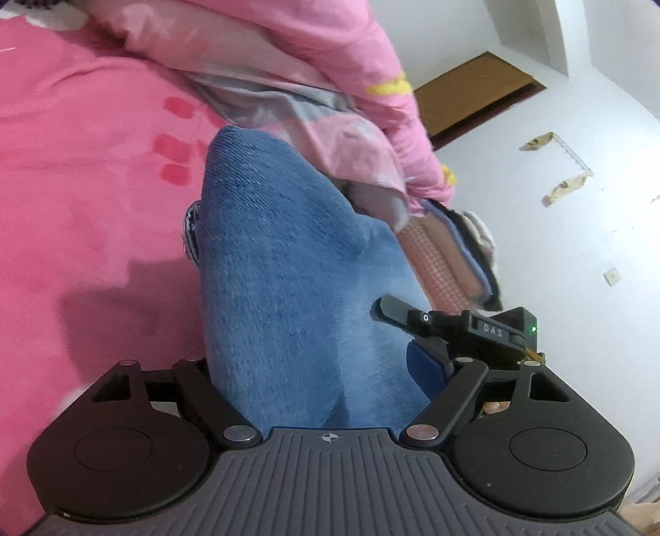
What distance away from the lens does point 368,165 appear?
1.778ft

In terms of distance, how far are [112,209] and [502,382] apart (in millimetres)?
236

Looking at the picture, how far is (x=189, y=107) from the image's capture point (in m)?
0.325

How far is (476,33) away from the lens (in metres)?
1.994

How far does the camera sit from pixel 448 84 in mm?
2225

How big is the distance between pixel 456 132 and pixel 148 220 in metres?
2.387

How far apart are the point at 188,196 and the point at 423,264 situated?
583mm

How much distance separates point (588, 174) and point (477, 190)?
804 millimetres

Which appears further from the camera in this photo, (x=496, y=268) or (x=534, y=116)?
(x=534, y=116)

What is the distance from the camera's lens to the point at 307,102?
0.446m

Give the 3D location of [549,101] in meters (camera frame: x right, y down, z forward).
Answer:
(1.682, -1.318, 1.669)

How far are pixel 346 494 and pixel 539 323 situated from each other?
1.730 m

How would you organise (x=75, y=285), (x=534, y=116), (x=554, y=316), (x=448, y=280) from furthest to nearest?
(x=534, y=116) → (x=554, y=316) → (x=448, y=280) → (x=75, y=285)

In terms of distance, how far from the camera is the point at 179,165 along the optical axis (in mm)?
264

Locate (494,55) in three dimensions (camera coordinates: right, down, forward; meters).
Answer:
(1.538, -2.048, 2.073)

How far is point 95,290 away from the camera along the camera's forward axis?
13.7 cm

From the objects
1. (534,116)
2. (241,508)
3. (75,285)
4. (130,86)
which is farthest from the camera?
(534,116)

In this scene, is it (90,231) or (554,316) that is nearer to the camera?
(90,231)

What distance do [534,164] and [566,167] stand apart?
0.231 meters

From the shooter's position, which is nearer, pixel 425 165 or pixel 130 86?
pixel 130 86

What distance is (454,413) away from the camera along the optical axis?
6.7 cm

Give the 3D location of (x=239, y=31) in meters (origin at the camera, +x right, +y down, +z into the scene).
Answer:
(-0.114, -0.297, 0.284)

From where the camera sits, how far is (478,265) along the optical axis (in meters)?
0.634
